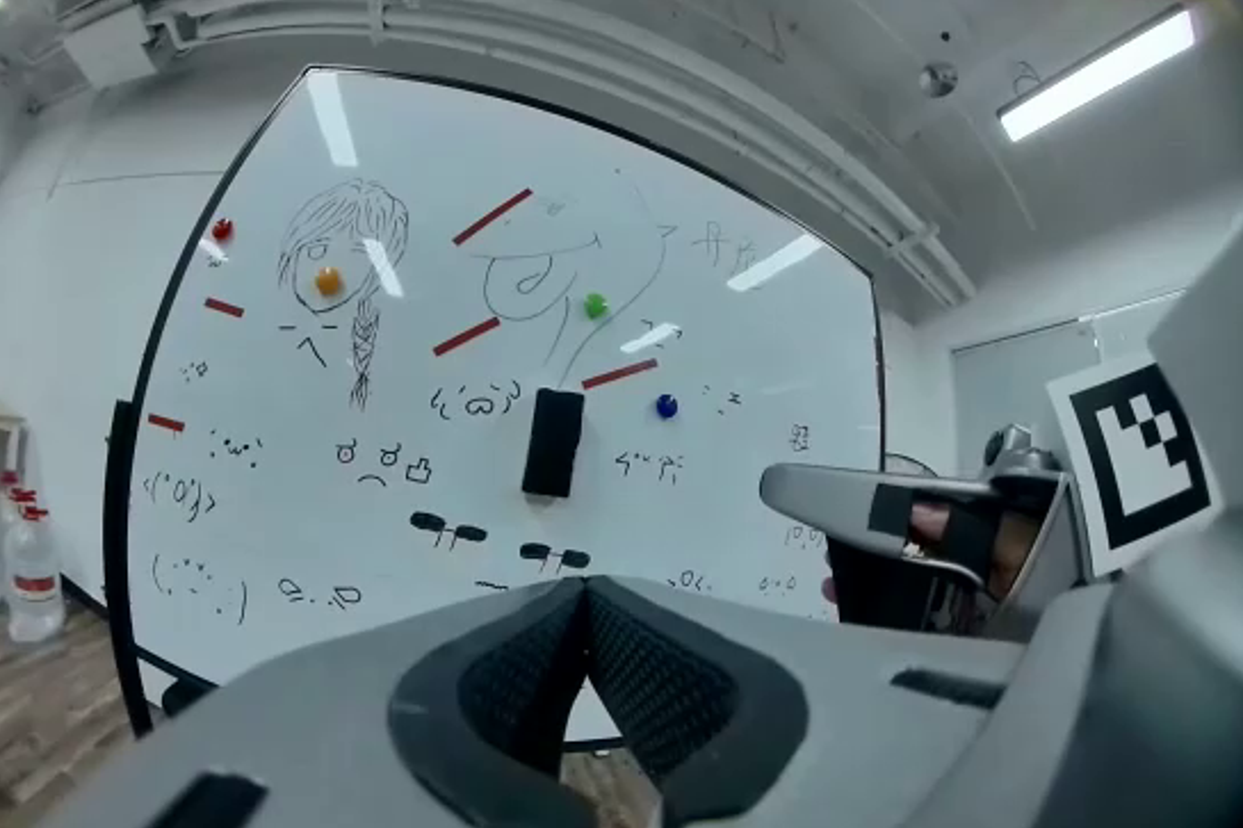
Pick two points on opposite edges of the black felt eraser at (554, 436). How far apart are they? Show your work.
True size ≈ 10.9 cm
Opposite edges: (545, 496), (562, 392)
Apparent size = √((562 - 545)² + (496 - 392)²) = 105 px
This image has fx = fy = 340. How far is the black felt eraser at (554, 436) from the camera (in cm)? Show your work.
Distance = focal length × true size / apparent size = 340 × 10.9 / 105 = 35.3 cm
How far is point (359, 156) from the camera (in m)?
0.346
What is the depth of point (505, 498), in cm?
35.8
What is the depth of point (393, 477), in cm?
32.8
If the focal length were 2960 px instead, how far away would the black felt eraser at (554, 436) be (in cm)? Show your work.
Distance = focal length × true size / apparent size = 2960 × 10.9 / 105 = 307.3 cm
